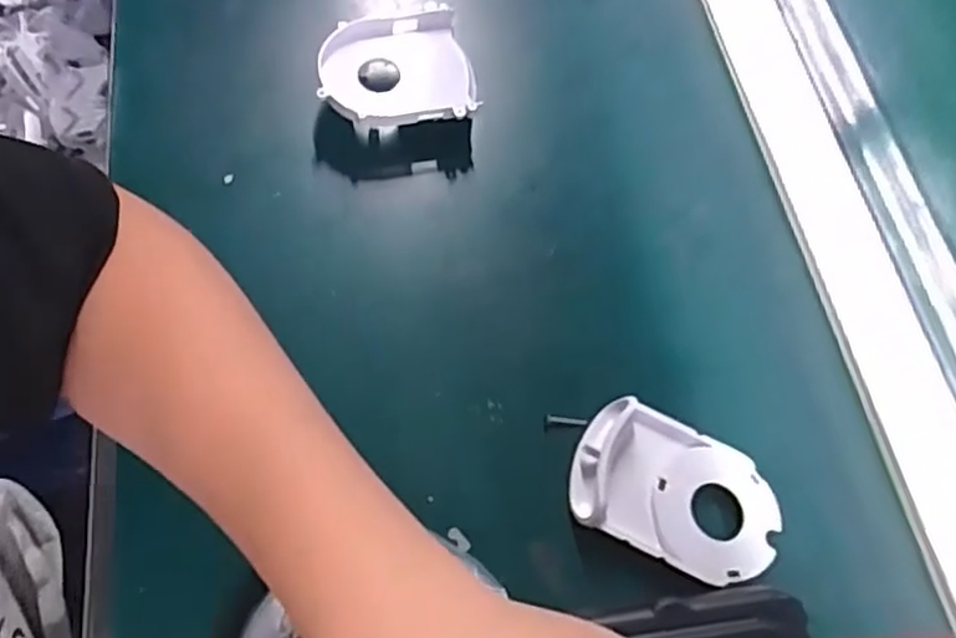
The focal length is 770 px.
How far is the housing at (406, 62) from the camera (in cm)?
41.8
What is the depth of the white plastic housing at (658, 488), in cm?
32.6
